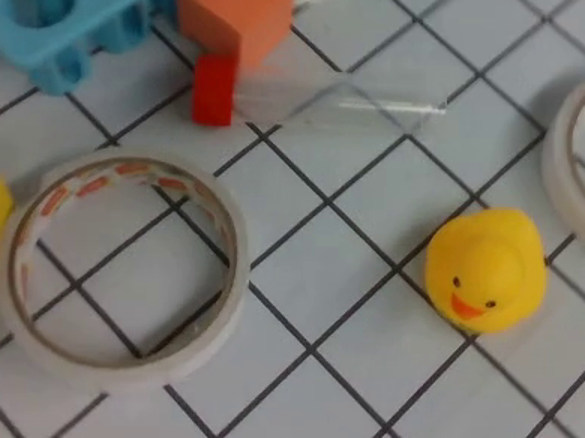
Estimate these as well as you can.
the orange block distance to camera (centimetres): 38.4
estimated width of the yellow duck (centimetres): 4.6
